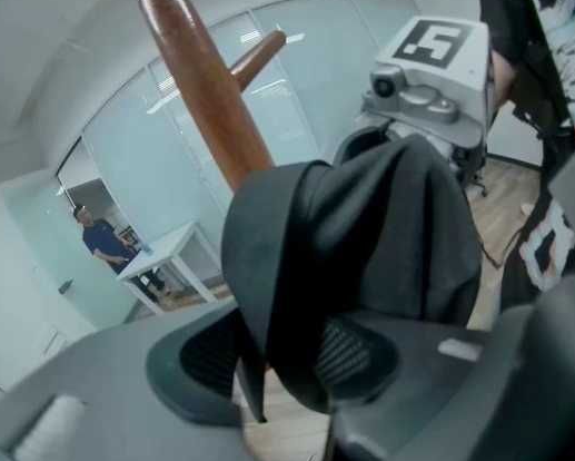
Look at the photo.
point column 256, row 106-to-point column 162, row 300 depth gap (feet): 2
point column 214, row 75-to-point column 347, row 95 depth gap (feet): 4
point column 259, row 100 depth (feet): 4
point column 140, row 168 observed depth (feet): 4
